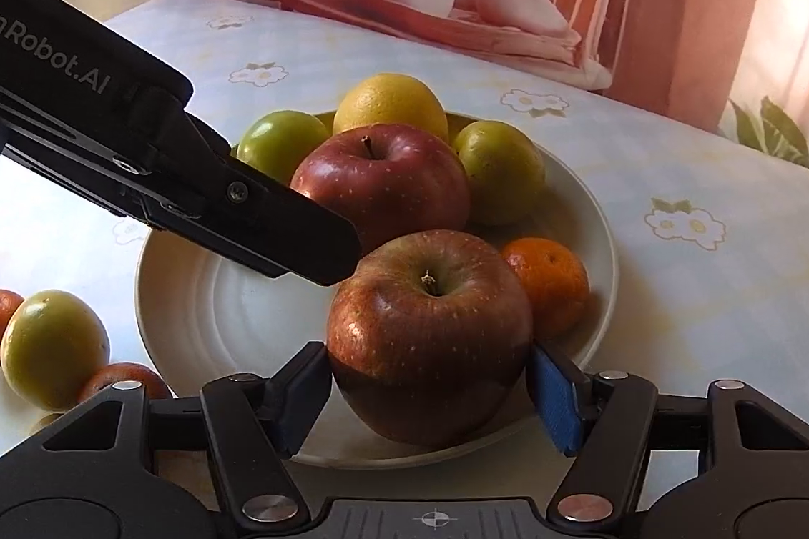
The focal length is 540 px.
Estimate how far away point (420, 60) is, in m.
0.397
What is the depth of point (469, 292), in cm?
12.6
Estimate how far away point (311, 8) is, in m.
0.610
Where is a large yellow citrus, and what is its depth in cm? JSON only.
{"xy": [390, 103], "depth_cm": 23.2}
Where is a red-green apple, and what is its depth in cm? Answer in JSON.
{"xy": [428, 324], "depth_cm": 11.9}
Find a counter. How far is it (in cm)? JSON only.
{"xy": [775, 284], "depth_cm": 22.6}
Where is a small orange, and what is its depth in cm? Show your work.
Location: (547, 280)
Endpoints: (533, 237), (572, 332)
Apparent size = √((572 - 533)² + (332 - 237)²) = 103 px
Real size ≈ 3.8 cm
Distance = focal length · real size / apparent size = 540 · 3.8 / 103 = 19.9 cm
